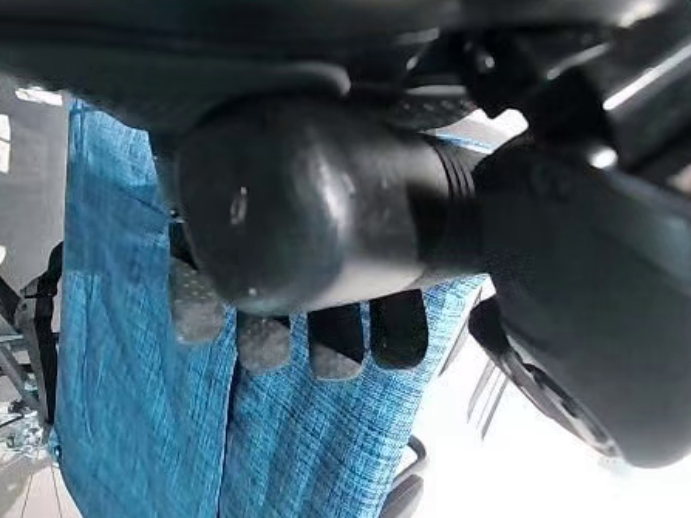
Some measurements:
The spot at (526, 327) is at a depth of 7.2 cm.
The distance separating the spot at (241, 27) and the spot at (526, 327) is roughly 5.6 cm.
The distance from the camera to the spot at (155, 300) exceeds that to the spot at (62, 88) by 26.0 cm.
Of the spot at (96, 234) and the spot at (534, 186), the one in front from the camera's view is the spot at (534, 186).
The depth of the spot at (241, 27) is 5.2 cm.
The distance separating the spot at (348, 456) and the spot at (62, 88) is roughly 20.6 cm.
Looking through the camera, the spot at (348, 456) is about 22.5 cm away.
